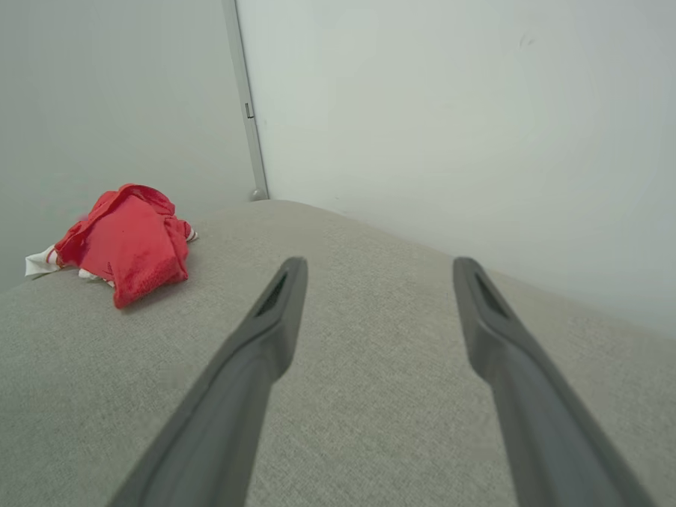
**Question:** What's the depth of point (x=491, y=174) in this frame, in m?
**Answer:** approximately 0.546m

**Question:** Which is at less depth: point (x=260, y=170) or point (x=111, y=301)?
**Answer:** point (x=111, y=301)

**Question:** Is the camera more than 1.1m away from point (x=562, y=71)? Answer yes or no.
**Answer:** no

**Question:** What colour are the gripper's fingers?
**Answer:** Dark grey

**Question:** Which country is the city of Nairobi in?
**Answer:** Nairobi is in Kenya.

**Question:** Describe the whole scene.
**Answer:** Two gripper fingers reach in from the bottom of the view over a flat, finely textured surface. A crumpled piece of fabric lies on the left, and plain pale walls or panels stand behind, with a narrow vertical strip between them. The rest of the surface is empty.

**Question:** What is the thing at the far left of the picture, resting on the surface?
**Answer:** It is a crumpled piece of fabric, possibly a garment or a cloth.

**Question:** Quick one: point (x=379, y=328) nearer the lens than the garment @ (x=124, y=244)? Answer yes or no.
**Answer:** yes

